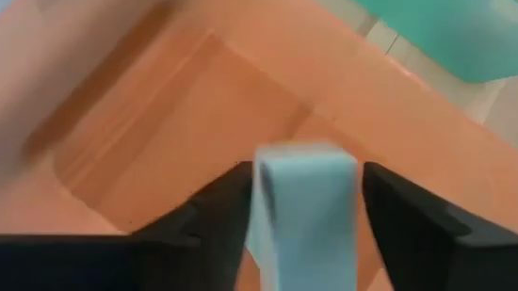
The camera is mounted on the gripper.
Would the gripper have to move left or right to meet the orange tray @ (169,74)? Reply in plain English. It's left for the orange tray @ (169,74).
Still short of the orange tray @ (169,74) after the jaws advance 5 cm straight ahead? Yes.
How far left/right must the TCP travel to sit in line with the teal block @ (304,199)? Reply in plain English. Best guess: 0.4 cm to the left.
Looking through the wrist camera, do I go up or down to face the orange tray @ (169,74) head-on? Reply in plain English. Move the hand up.
